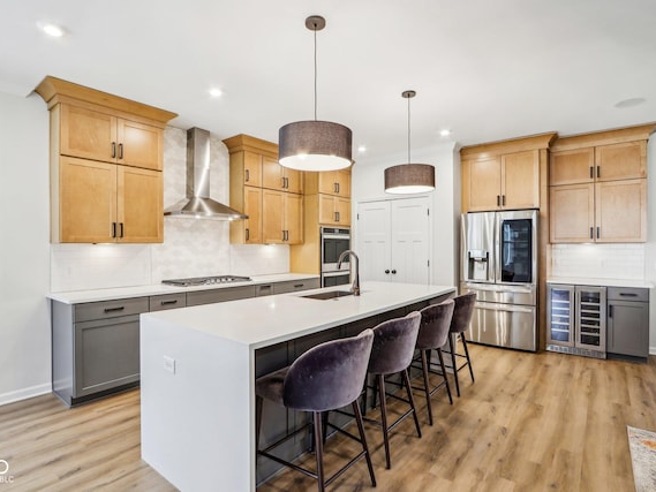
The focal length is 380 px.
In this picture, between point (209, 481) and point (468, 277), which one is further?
point (468, 277)

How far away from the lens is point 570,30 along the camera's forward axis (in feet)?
7.79

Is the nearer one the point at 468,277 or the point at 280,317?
the point at 280,317

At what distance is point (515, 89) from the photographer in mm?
3232

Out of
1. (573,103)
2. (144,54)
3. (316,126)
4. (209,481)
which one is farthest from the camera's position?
(573,103)

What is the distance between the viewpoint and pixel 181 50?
8.53 ft

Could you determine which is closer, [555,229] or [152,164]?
[152,164]

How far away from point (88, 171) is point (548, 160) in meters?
5.12

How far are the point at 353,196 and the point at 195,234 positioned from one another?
2561 mm

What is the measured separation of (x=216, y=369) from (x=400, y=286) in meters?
2.36

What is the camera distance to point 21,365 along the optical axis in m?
3.21

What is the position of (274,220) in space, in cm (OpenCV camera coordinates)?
(-72, -34, 508)

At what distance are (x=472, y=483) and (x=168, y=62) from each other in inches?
133

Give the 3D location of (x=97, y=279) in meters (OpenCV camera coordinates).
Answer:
(-2.25, 0.33, 3.68)

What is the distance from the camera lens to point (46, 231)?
11.0 ft

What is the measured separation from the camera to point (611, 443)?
2.42 metres

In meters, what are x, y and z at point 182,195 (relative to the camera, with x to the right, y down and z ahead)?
(-1.70, -0.59, 4.41)

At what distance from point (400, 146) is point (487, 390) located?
126 inches

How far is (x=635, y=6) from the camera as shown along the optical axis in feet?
6.98

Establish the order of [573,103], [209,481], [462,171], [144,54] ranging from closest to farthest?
[209,481], [144,54], [573,103], [462,171]

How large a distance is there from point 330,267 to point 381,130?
211cm

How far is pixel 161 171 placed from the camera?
386 cm

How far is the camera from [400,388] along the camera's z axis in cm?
326
